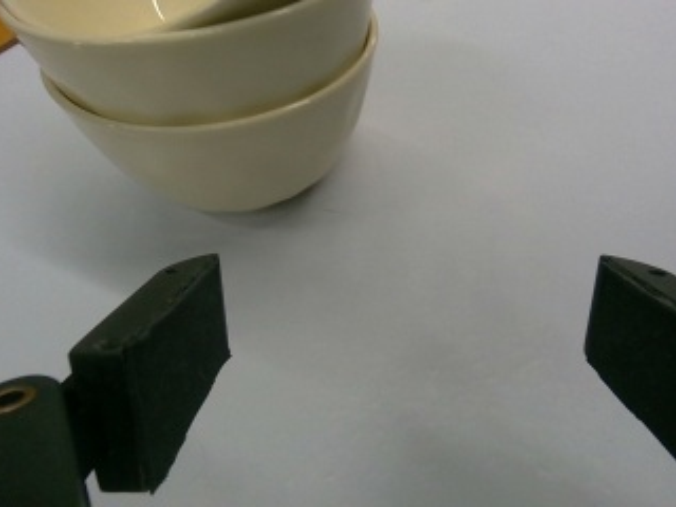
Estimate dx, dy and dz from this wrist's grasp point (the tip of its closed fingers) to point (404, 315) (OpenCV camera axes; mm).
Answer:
(11, 18, 67)

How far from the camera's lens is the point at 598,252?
7.46 inches

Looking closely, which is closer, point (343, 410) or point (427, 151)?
point (343, 410)

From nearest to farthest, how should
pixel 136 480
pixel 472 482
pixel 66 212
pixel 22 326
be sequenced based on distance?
1. pixel 136 480
2. pixel 472 482
3. pixel 22 326
4. pixel 66 212

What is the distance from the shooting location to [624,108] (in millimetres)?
245

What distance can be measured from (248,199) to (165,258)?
52 mm

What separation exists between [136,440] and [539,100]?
0.851 feet

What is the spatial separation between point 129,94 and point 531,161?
0.179 meters

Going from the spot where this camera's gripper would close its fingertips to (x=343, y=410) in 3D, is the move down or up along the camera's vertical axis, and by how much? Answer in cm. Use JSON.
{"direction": "down", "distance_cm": 4.8}

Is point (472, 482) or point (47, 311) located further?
point (47, 311)

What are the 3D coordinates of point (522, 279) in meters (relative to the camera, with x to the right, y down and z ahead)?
(0.076, 0.011, 0.184)

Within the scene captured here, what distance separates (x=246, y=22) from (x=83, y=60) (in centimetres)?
4.7

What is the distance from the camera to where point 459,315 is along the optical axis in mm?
177

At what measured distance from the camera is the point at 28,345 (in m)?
0.180

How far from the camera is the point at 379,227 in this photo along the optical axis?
8.05 inches

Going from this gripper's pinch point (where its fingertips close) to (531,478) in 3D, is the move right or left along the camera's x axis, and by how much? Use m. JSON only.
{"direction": "right", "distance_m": 0.047}

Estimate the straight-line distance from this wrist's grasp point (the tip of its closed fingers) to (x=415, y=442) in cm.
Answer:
7.0

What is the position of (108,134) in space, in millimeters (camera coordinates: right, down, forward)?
(-72, -38, 148)

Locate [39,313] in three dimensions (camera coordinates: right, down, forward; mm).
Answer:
(-118, 24, 188)

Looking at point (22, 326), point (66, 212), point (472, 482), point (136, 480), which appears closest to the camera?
point (136, 480)

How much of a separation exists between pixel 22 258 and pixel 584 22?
35.6 cm

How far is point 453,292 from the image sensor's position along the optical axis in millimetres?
183

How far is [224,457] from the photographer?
0.500 feet

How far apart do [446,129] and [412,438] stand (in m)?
0.159

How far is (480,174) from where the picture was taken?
0.721 feet

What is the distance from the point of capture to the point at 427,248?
0.642 ft
